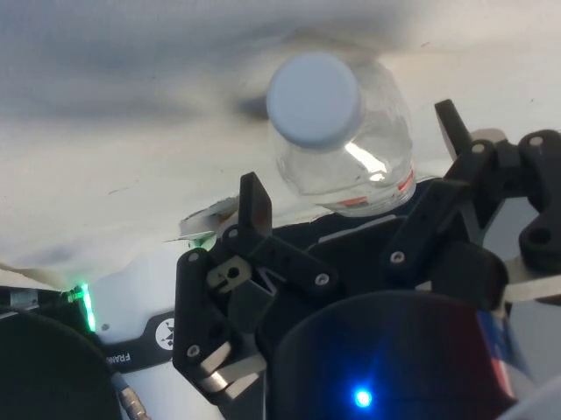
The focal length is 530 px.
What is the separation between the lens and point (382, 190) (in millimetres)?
249

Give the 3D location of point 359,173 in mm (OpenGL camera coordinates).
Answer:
(32, 19, -218)

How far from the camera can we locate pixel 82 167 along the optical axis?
12.15 inches

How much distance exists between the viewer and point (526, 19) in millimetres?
246

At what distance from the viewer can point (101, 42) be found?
172 mm

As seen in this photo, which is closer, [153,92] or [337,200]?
[153,92]

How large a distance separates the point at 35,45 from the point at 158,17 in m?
0.04

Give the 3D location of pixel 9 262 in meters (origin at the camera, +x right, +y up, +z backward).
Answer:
(-0.297, -0.047, -0.584)

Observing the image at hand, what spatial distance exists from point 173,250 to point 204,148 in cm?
35.4

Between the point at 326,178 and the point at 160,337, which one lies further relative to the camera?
the point at 160,337

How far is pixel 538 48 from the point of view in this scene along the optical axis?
0.977 feet

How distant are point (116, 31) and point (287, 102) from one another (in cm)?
5.8

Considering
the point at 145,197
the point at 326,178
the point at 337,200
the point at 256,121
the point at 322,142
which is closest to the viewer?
the point at 322,142

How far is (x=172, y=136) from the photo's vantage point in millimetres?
289

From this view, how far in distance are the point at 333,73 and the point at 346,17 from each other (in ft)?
0.12

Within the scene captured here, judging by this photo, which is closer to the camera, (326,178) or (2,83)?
(2,83)

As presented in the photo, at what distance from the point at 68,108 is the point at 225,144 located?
0.421 ft

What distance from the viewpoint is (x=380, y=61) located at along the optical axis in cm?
25.1

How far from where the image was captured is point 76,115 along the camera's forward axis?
22.9 cm

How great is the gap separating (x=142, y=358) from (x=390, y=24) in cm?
52.1

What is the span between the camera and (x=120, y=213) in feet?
1.58

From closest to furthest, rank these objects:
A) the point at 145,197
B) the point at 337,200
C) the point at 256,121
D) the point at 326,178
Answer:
the point at 326,178 < the point at 337,200 < the point at 256,121 < the point at 145,197

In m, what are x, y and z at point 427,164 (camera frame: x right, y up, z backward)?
(0.176, 0.067, -0.648)
